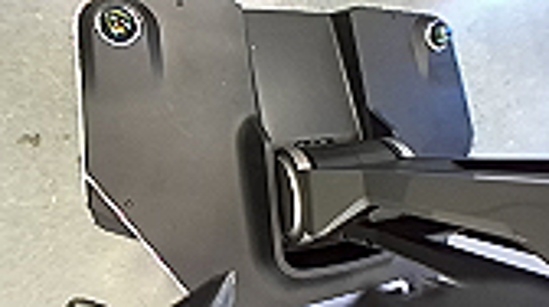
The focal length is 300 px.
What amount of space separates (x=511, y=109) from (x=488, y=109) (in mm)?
110

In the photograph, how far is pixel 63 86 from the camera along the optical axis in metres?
0.618

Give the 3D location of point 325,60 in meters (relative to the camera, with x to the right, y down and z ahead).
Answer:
(0.091, -0.167, 0.532)

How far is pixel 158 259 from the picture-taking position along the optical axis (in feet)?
1.192

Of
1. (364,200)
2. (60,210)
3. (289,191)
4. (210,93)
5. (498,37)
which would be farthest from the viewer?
(498,37)

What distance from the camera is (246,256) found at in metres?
0.391

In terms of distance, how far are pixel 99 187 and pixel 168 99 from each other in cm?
13.9

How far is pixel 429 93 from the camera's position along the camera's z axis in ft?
1.811

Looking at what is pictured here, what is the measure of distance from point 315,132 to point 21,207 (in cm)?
60.3

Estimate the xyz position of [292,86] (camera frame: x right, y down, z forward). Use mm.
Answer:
(30, -113, 498)

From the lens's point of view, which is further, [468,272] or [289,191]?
[289,191]

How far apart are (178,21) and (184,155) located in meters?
0.191

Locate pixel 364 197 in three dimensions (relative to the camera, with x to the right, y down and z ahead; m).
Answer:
(0.083, 0.041, 0.274)

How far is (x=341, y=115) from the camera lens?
0.514 metres

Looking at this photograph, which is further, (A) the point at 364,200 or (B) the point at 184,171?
(B) the point at 184,171

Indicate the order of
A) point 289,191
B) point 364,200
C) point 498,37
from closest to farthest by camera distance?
point 364,200
point 289,191
point 498,37

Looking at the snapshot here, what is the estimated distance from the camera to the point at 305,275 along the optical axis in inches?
15.33

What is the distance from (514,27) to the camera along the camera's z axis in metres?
1.058

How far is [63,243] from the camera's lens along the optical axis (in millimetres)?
615

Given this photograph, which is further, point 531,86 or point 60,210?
point 531,86

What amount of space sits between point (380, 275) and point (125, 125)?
42.7cm

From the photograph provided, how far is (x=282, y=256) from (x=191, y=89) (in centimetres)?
25.5

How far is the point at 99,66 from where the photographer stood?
0.375m
